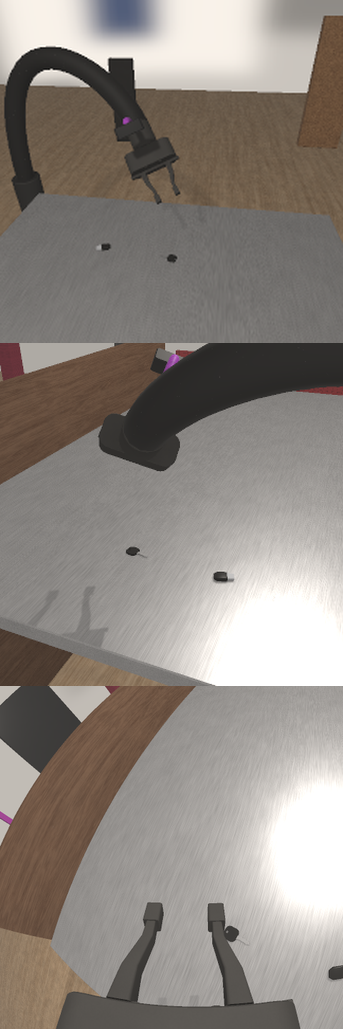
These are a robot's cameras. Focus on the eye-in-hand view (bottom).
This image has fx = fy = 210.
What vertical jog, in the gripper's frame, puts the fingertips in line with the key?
14.7 cm down.
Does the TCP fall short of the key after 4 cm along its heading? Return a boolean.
True
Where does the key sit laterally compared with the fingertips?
6.3 cm right.
